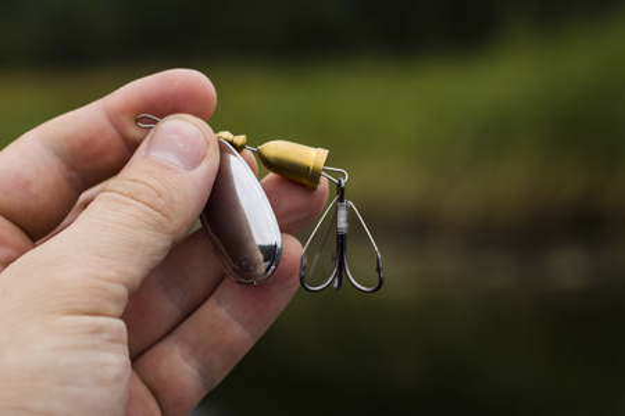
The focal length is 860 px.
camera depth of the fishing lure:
21 cm.
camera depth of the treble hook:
21 cm.
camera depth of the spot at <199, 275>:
23 cm.
